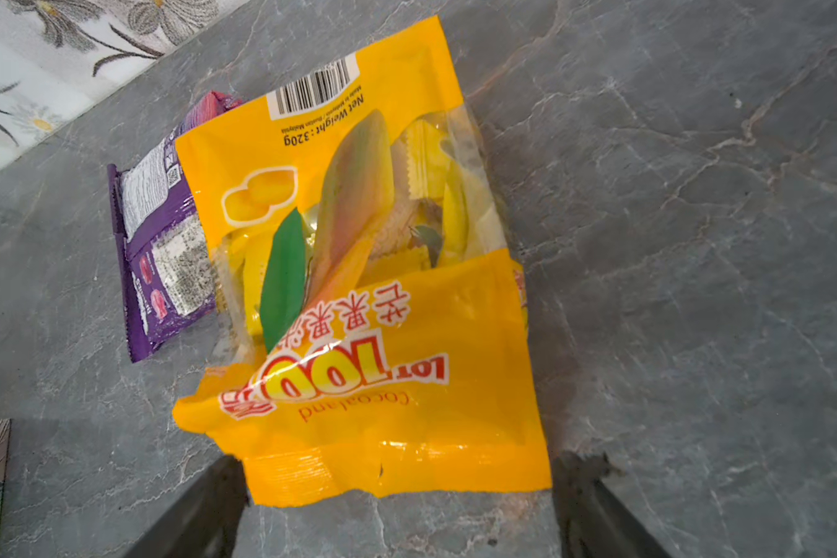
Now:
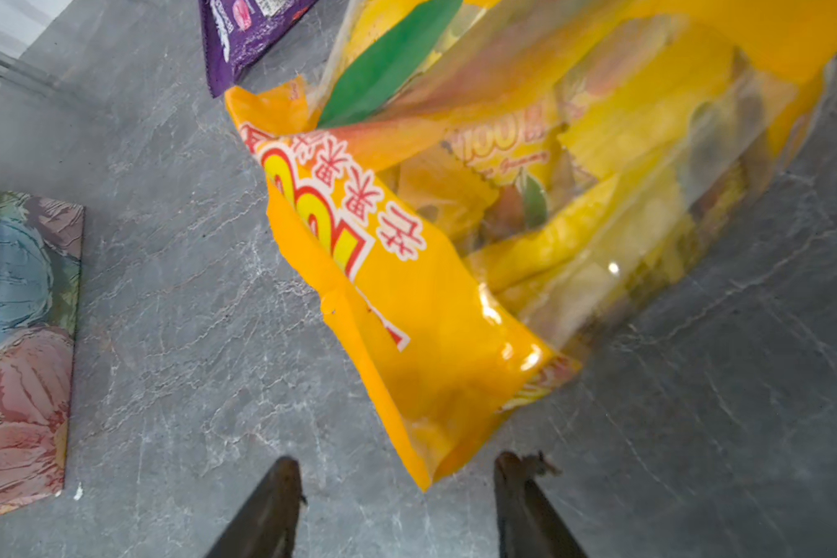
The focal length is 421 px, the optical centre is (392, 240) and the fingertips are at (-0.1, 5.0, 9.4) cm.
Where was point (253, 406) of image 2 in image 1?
out of view
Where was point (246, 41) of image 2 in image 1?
[163, 326]
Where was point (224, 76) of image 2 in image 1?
[142, 345]
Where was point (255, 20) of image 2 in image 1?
[170, 313]
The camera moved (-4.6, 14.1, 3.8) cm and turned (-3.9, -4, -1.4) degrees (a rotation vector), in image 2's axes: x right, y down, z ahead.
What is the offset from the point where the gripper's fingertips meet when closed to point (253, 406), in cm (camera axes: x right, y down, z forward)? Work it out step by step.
Match in image 1: out of view, so can't triangulate
Estimated depth: about 19.9 cm
Right of the camera: about -6.6 cm
Down from the camera: about 7.4 cm
Offset = (right, down, depth) - fingertips = (-6.6, 7.4, 19.9) - (-0.1, 5.0, 9.4) = (-6.5, 2.4, 10.5) cm
Is that point where the fingertips would close? no
